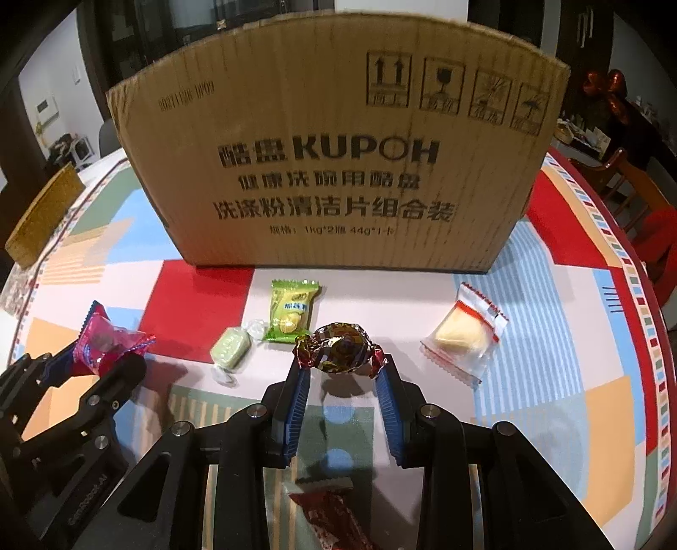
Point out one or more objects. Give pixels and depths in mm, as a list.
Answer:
- green packet [292,310]: 151 mm
- dark red packet [330,515]: 87 mm
- patterned tablecloth [550,359]: 134 mm
- open cardboard box [339,169]: 112 mm
- brown foil-wrapped candy [341,348]: 109 mm
- pale green wrapped sweet [230,348]: 143 mm

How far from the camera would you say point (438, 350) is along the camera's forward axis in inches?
5.47

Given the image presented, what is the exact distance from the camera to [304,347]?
0.110 metres

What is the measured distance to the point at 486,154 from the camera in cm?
9.4

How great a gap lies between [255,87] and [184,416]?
18.0 cm

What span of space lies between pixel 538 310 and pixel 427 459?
15.6 cm

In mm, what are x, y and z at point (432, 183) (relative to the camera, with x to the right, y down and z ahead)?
(43, -52, 113)

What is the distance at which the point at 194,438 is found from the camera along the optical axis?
62 millimetres

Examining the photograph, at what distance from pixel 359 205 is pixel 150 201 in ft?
0.433

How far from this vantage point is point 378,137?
0.316ft

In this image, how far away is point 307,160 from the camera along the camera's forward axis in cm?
10.8

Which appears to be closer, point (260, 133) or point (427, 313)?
point (260, 133)

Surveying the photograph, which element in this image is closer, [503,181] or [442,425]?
[442,425]

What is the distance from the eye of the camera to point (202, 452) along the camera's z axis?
0.062m

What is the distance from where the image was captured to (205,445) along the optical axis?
6.3cm

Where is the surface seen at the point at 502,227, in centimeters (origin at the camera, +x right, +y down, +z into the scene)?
(9.4, -3.7, 13.0)

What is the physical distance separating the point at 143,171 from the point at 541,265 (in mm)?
297

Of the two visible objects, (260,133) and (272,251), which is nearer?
(260,133)
